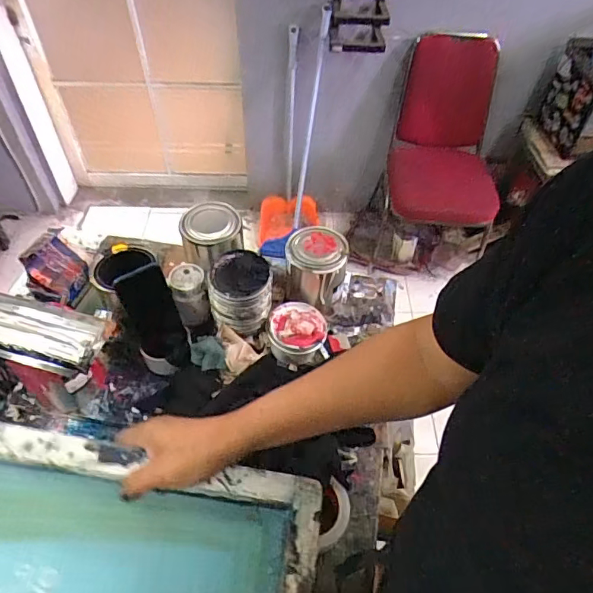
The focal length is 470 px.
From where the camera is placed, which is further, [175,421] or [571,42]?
[571,42]

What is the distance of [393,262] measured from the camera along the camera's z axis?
2.120 m

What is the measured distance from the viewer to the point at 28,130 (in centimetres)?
212.2

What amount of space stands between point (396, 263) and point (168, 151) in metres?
1.220

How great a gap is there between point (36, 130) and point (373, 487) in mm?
2206

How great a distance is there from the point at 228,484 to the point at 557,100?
6.396 feet

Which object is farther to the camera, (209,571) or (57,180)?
(57,180)

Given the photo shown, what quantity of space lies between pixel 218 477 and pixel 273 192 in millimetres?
2348

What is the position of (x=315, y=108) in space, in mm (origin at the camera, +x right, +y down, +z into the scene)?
(79, -779, 1954)

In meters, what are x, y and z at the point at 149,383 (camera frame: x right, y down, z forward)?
(-0.241, 0.143, 0.777)

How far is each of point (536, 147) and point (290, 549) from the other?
1898 millimetres

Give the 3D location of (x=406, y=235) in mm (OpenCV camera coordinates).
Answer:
(493, -273, 2098)

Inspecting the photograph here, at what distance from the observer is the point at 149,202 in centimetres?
247.4

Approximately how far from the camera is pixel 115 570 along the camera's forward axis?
439 mm

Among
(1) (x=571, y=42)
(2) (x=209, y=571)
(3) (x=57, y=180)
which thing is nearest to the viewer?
(2) (x=209, y=571)

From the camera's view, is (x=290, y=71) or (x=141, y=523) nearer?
(x=141, y=523)

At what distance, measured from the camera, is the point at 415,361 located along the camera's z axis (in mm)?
476

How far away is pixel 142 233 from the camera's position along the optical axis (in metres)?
2.604

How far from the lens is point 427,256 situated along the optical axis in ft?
7.066

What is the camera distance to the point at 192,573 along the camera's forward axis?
44.8 centimetres

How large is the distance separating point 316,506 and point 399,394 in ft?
0.463

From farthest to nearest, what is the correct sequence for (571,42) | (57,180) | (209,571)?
1. (57,180)
2. (571,42)
3. (209,571)

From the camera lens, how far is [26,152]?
2162 mm
